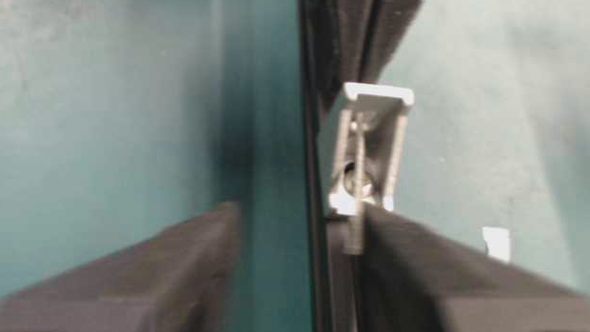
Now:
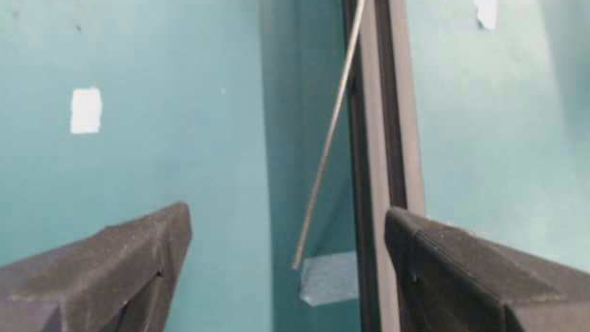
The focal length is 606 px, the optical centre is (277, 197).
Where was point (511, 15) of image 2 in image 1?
[531, 250]
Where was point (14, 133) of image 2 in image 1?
out of view
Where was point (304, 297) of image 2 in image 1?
out of view
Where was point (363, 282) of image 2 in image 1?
moved
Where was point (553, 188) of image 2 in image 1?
out of view
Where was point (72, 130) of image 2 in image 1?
out of view
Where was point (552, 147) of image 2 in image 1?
out of view
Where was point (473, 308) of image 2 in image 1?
on the gripper
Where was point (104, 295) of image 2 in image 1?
on the gripper
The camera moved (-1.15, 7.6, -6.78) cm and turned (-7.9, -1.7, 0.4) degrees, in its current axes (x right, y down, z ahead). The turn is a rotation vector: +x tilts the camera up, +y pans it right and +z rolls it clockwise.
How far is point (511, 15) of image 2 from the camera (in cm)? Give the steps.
Same point in image 1: (531, 250)
Lens distortion: small
Corrected for the turn = (531, 250) rotated by (7.9, 1.7, -0.4) degrees = (552, 165)
Disparity in y = 165 - 15 = 150 px
Pixels from centre = 165 - 197 = -32 px
Depth = (focal length · move down - pixels from centre · move ahead) / disparity = (606 · 7.6 - (-32) · (-6.78)) / 150 = (4605.6 - 216.96) / 150 = 4388.64 / 150 = 29.3 cm
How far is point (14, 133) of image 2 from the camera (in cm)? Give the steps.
Same point in image 1: out of view, so can't triangulate
Estimated depth ≈ 22.1 cm
